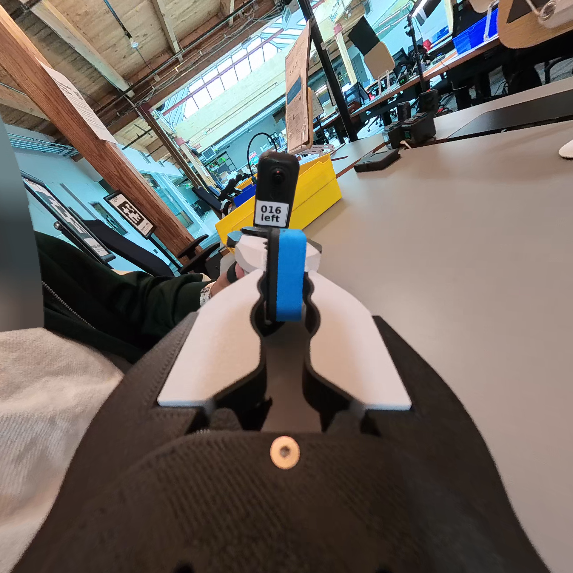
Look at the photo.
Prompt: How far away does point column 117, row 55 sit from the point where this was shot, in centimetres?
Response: 402 cm or so.

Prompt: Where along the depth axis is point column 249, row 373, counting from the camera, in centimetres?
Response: Somewhere near 7 cm.

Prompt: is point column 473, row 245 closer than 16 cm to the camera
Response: Nope.

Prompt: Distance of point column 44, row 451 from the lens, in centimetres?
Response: I'd say 19 cm.

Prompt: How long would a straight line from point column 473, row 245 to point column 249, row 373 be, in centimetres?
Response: Close to 27 cm.

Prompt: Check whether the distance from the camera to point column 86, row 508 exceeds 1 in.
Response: Yep.

